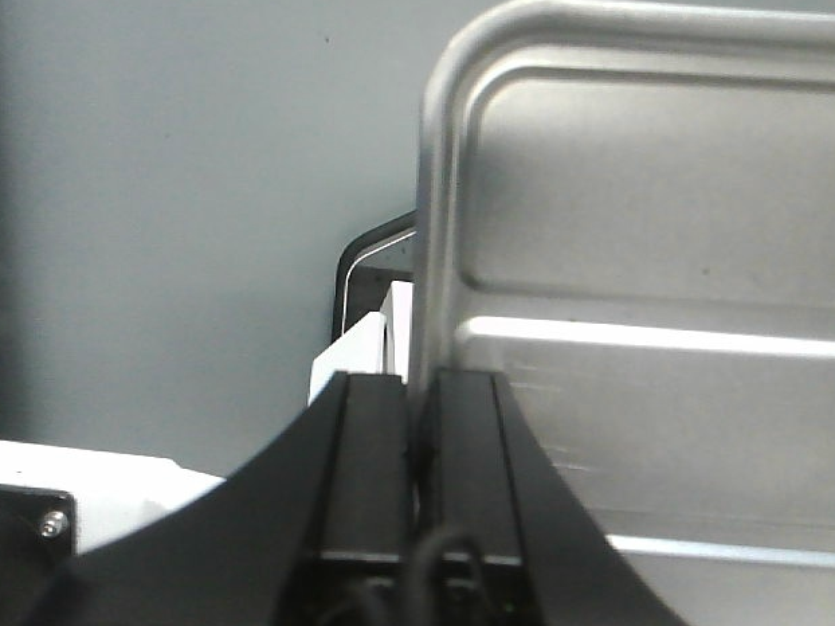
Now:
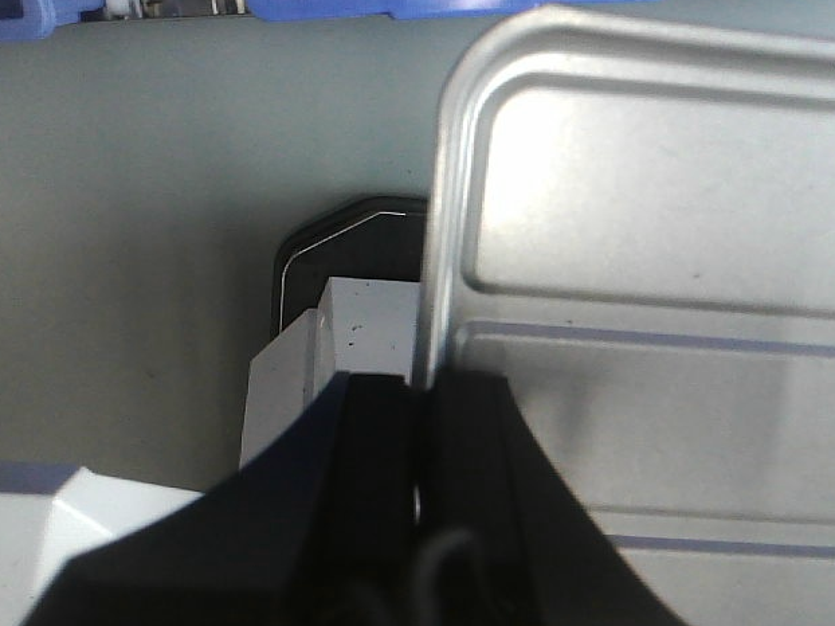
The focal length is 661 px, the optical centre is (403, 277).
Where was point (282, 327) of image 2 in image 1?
[344, 329]
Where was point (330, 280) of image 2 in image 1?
[393, 283]
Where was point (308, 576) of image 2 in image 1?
on the gripper
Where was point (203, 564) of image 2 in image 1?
on the gripper
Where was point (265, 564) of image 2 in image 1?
on the gripper
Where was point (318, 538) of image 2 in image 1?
on the gripper
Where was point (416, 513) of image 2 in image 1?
on the gripper
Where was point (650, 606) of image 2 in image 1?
on the gripper
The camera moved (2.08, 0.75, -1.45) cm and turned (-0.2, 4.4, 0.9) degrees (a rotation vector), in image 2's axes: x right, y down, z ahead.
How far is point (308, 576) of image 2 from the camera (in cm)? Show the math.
In image 1: it moves with the camera, so can't triangulate
Estimated depth ≈ 6.8 cm
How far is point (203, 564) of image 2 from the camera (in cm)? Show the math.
In image 1: it moves with the camera, so can't triangulate
Estimated depth ≈ 6.3 cm
